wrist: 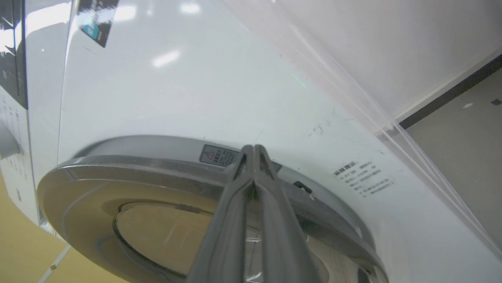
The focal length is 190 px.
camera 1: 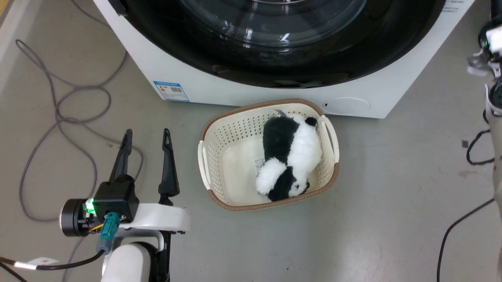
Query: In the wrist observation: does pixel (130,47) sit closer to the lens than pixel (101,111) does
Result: Yes.
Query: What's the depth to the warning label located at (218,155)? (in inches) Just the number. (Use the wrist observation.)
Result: 6.5
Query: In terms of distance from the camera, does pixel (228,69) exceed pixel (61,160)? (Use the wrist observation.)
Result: No.
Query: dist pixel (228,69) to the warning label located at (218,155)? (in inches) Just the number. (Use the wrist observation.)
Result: 2.8
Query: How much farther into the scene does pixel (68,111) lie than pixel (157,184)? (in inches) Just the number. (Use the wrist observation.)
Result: 1.7
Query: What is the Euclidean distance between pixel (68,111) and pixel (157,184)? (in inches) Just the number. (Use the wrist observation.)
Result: 5.1
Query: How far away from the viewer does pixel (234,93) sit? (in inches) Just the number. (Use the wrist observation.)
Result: 5.4
